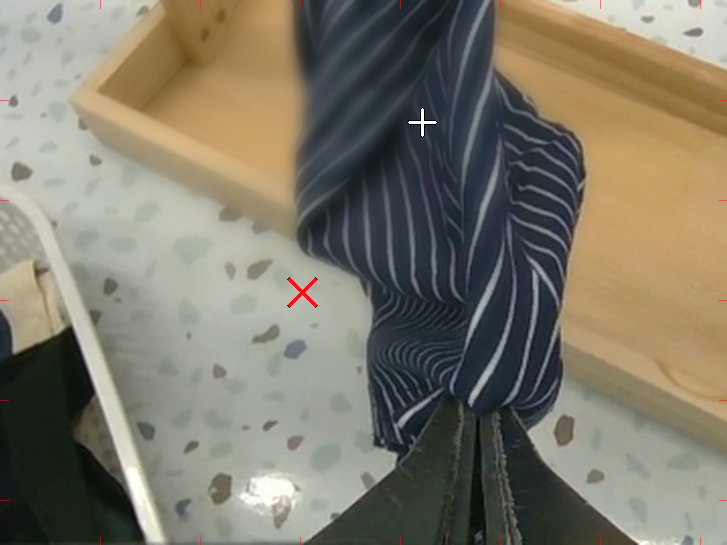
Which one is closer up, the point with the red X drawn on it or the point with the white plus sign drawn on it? Depth-wise, of the point with the red X drawn on it and the point with the white plus sign drawn on it, the nearer is the point with the white plus sign drawn on it.
